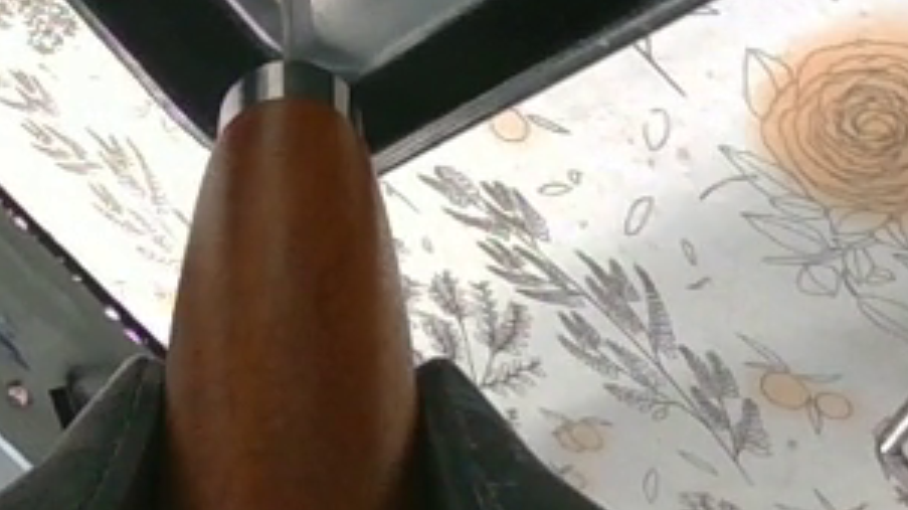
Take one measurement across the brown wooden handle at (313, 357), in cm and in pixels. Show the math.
True size ≈ 2.4 cm
Edges: (170, 359), (409, 356)
Size in pixels = sqrt((409 - 170)^2 + (359 - 356)^2) = 239 px
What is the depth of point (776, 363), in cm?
29.7
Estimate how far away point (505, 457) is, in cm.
10.6
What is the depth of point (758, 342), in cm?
29.6
